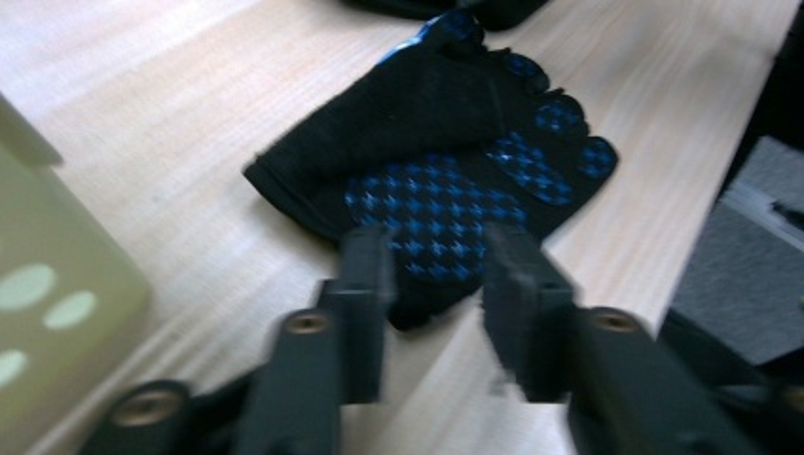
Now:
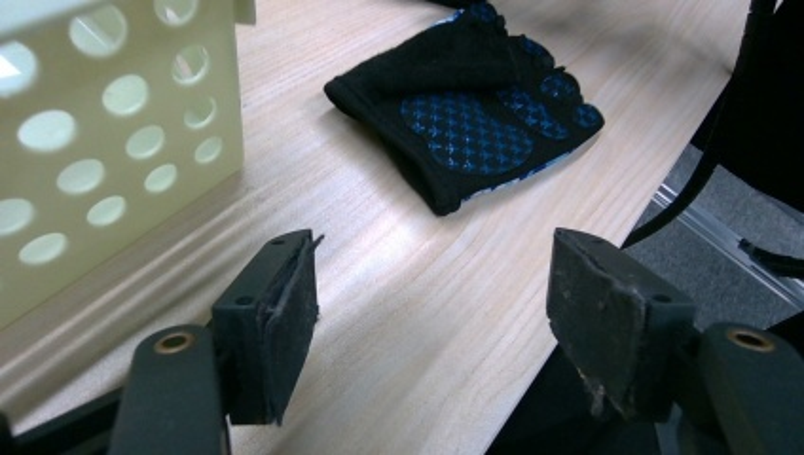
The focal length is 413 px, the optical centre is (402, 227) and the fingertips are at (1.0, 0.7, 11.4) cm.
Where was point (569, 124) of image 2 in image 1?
[574, 174]
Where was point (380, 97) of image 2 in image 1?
[317, 185]
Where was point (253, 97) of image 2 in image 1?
[169, 184]
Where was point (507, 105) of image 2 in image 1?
[492, 157]
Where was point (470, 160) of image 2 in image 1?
[439, 261]
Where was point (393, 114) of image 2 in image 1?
[335, 208]
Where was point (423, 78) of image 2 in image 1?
[374, 151]
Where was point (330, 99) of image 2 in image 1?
[256, 188]
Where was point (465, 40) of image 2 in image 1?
[433, 75]
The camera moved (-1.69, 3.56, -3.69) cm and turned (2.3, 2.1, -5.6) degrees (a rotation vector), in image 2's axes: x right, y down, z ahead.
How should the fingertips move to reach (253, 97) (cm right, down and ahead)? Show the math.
In image 1: (169, 184)
Lens distortion: small
Without the rotation = (169, 184) rotated by (-2.3, -2.1, 5.6) degrees = (154, 176)
Disparity in x = 154 − 253 = -99 px
Pixels from centre = 154 − 402 = -248 px
Depth = (focal length × move right − pixels from centre × move ahead) ÷ disparity = (413 × (-1.69) − (-248) × (-3.69)) ÷ (-99) = (-697.97 − 915.12) ÷ (-99) = -1613.09 ÷ (-99) = 16.3 cm
Right of the camera = (x − centre x) × depth ÷ focal length = (253 − 402) × 16.3 ÷ 413 = -5.9 cm
Down from the camera = (y − centre y) × depth ÷ focal length = (97 − 227) × 16.3 ÷ 413 = -5.1 cm
From the fingertips = (right, down, depth) − fingertips = (-5.9, -5.1, 16.3) − (1.0, 0.7, 11.4) = (-6.9, -5.8, 4.9) cm
Is that point where the fingertips would close? no
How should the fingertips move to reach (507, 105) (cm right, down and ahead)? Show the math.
In image 1: (492, 157)
Lens distortion: small
Without the rotation = (492, 157) rotated by (-2.3, -2.1, 5.6) degrees = (481, 183)
Disparity in y = 183 − 105 = 78 px
Pixels from centre = 183 − 227 = -44 px
Depth = (focal length × move down − pixels from centre × move ahead) ÷ disparity = (413 × 3.56 − (-44) × (-3.69)) ÷ 78 = (1470.28 − 162.36) ÷ 78 = 1307.92 ÷ 78 = 16.8 cm
Right of the camera = (x − centre x) × depth ÷ focal length = (507 − 402) × 16.8 ÷ 413 = 4.3 cm
Down from the camera = (y − centre y) × depth ÷ focal length = (105 − 227) × 16.8 ÷ 413 = -5.0 cm
From the fingertips = (right, down, depth) − fingertips = (4.3, -5.0, 16.8) − (1.0, 0.7, 11.4) = (3.3, -5.7, 5.4) cm
Is that point where the fingertips would close? no
